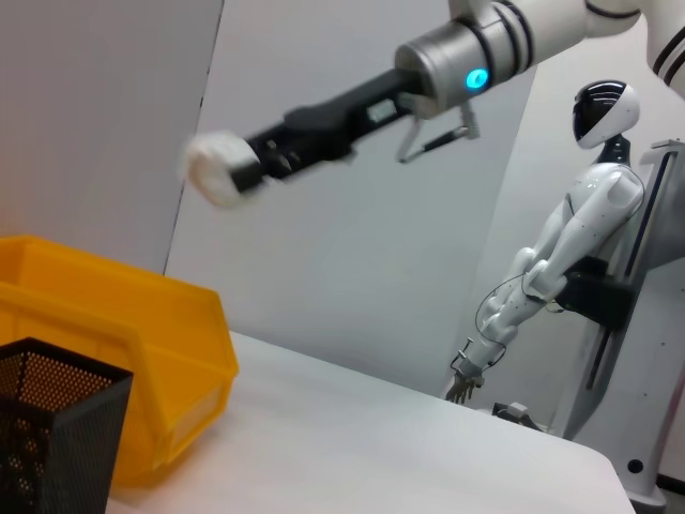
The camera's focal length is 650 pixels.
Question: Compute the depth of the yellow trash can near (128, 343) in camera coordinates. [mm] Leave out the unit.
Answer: 420

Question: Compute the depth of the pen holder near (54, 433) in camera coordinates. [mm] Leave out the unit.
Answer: 310

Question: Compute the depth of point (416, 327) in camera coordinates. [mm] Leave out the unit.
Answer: 854

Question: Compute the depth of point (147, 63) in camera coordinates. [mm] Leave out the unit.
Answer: 699

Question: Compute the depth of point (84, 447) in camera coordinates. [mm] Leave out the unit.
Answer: 341

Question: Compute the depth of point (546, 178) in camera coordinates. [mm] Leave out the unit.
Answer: 2398

